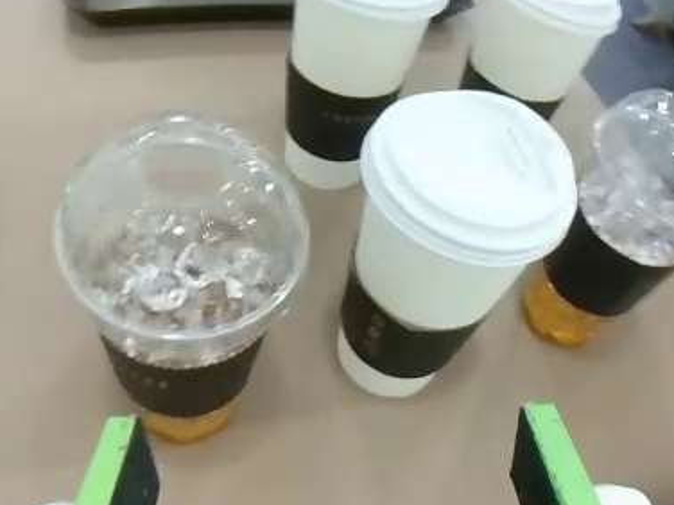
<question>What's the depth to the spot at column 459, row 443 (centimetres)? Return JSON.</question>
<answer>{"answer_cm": 35.0}</answer>
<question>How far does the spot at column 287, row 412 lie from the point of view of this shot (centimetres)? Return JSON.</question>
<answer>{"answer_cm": 34.6}</answer>
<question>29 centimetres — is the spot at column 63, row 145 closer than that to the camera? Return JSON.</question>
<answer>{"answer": false}</answer>
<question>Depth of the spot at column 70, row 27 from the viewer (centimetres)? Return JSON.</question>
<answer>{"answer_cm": 51.3}</answer>
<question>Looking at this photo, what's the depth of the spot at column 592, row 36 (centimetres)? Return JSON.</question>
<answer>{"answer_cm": 36.2}</answer>
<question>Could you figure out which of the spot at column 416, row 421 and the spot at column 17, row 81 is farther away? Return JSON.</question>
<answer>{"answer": "spot at column 17, row 81"}</answer>
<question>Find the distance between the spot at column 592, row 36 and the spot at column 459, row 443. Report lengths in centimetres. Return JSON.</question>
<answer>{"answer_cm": 25.6}</answer>
